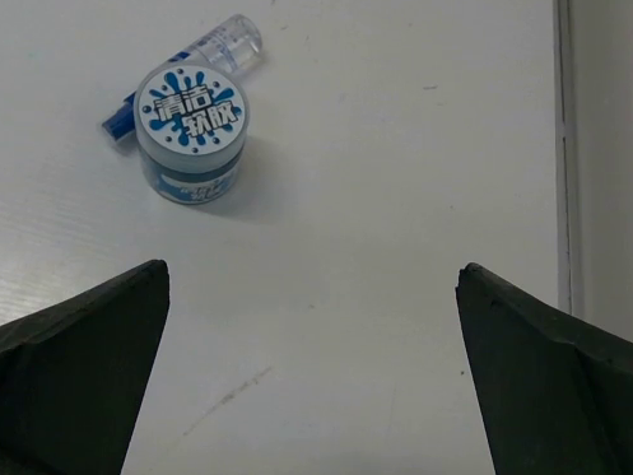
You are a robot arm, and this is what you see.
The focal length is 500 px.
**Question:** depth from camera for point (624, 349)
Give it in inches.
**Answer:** Point (624, 349) lies at roughly 3.3 inches from the camera.

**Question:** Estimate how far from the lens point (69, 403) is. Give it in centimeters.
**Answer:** The depth of point (69, 403) is 9.8 centimeters.

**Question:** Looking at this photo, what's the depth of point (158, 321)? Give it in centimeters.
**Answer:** Along the camera's viewing axis, point (158, 321) is 14.4 centimeters out.

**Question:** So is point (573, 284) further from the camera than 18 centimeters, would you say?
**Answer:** Yep.

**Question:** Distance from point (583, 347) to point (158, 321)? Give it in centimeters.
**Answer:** Point (583, 347) lies at a distance from point (158, 321) of about 10.8 centimeters.

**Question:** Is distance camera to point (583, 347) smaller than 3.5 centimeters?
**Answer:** Nope.

